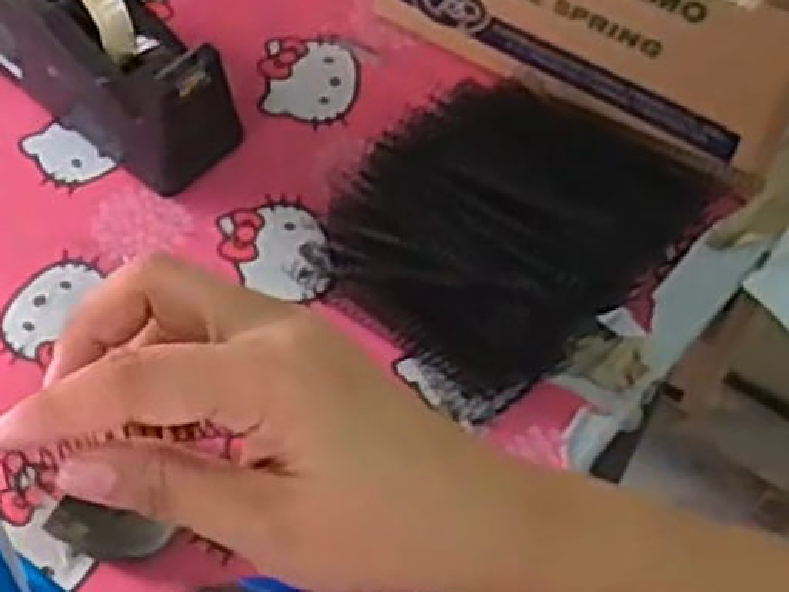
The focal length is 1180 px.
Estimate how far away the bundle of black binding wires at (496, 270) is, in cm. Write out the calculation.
Edges: (608, 120), (408, 356)
True span: about 19.4 cm
Span in the image = sqrt((608 - 408)^2 + (356 - 120)^2) = 309 px
Distance = focal length * true span / span in the image = 1180 * 19.4 / 309 = 74.1 cm
